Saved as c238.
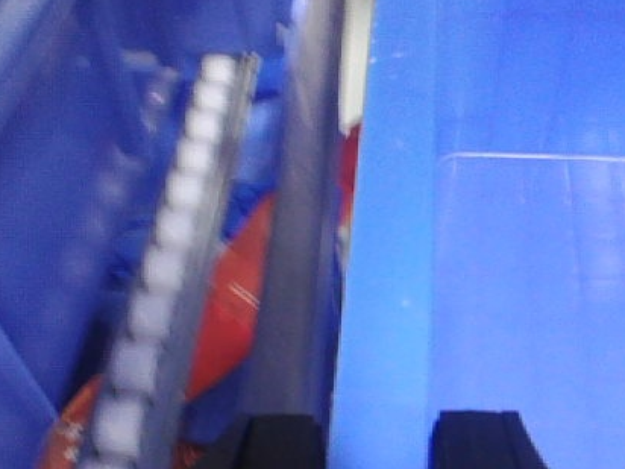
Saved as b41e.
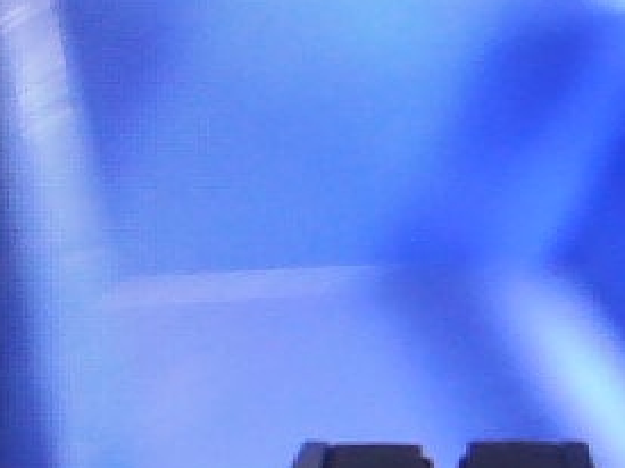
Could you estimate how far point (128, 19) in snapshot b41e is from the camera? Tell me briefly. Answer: Close to 18.3 inches.
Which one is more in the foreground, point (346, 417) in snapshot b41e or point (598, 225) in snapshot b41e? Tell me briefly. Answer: Point (346, 417) in snapshot b41e is nearer the lens.
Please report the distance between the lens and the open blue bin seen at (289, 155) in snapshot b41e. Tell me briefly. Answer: Approximately 20.8 inches.
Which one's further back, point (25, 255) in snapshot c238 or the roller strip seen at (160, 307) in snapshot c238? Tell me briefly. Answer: The roller strip seen at (160, 307) in snapshot c238, I'd say.
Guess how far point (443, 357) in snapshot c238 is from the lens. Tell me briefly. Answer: Approximately 11.7 inches.
